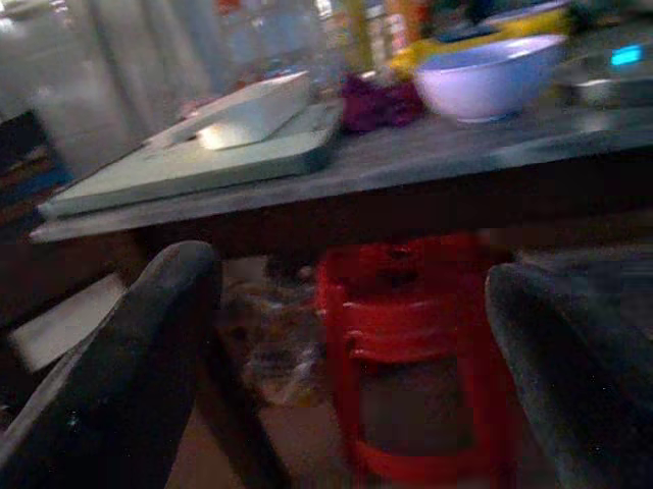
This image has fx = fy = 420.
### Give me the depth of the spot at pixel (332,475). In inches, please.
Close to 34.7 in.

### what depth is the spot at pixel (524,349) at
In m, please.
The depth is 0.086 m.

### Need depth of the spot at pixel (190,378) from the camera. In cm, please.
The spot at pixel (190,378) sits about 8.0 cm away.

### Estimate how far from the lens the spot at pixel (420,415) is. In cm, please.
About 93.3 cm.

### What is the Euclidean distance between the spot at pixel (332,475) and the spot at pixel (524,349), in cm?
Best guess: 92.7 cm.

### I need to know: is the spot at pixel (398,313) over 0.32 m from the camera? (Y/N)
Y

